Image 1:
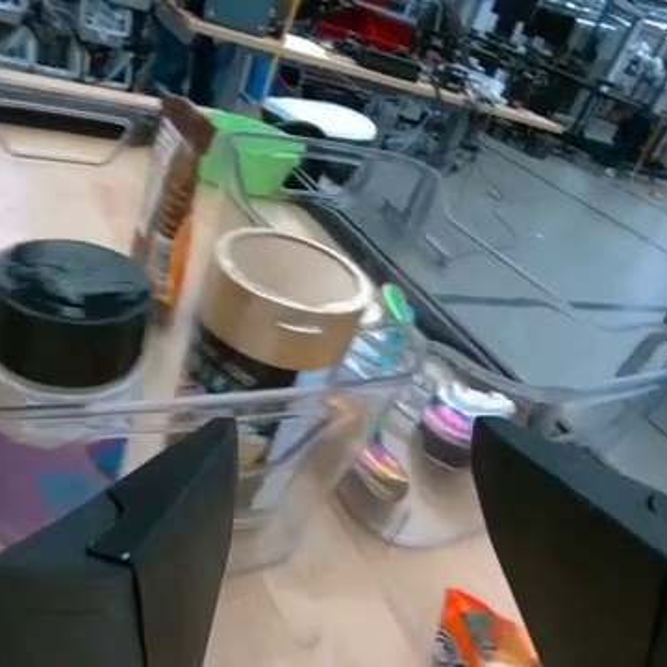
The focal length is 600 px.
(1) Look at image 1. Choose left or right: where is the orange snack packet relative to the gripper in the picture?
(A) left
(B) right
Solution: B
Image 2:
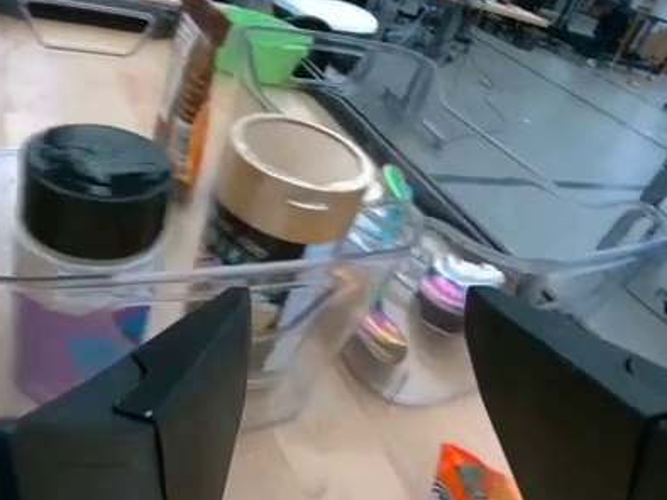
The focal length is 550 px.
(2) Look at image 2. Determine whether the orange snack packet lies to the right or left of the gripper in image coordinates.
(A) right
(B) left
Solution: A
